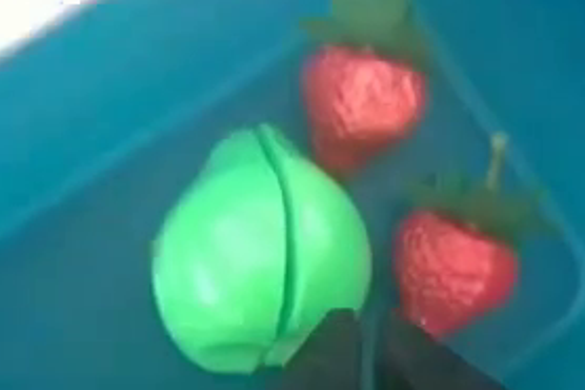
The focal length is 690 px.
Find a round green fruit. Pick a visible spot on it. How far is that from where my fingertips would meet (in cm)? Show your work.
Where the fingertips would meet: pixel (361, 361), depth ≈ 10.9 cm
Round green fruit: pixel (259, 277), depth ≈ 14.5 cm
Forward = object depth - fingertip depth = 14.5 - 10.9 = 3.6 cm
Right of the fingertips ≈ -1.8 cm
Down from the fingertips ≈ -1.2 cm
Straight-line distance = √(forward² + right² + down²) = √(3.6² + (-1.8)² + (-1.2)²) = 4.2 cm
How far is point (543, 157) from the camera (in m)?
0.184
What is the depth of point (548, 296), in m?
0.189
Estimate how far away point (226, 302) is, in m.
0.146
